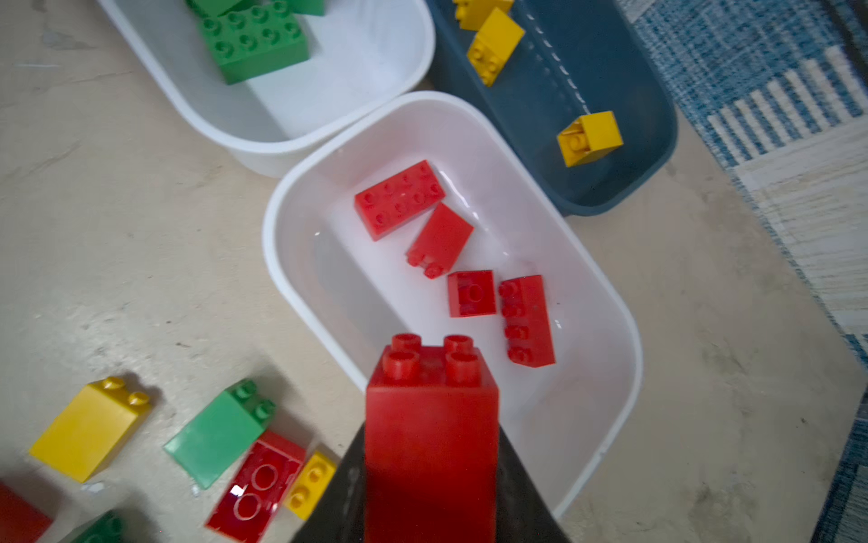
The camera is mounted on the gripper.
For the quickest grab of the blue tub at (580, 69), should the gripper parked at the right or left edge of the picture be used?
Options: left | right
right

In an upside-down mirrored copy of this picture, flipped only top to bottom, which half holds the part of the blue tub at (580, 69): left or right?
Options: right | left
right

